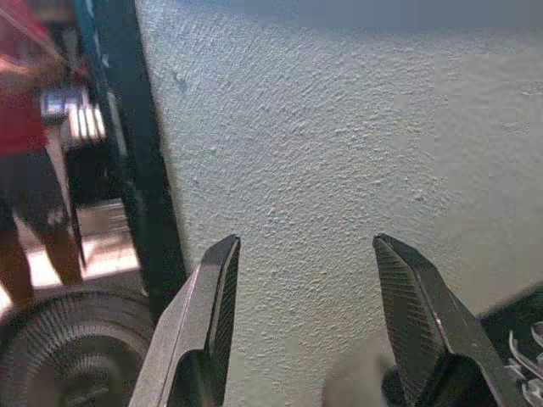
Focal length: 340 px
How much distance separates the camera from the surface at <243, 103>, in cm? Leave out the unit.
22.8

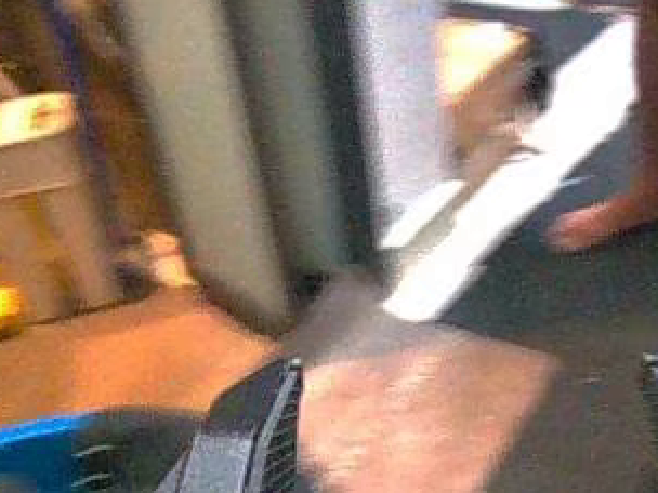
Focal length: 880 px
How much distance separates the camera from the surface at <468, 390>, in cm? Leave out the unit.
104.7

